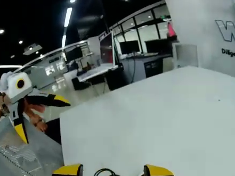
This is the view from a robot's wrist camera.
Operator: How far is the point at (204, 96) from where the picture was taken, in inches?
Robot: 15.4 in.
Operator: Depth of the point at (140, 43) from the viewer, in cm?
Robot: 387.3 cm.
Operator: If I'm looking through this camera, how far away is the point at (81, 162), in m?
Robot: 0.222 m.
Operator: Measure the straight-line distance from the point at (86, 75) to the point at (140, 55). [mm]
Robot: 1921 mm.
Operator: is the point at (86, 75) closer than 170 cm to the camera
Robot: Yes.
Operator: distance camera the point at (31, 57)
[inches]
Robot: 153.1 in.
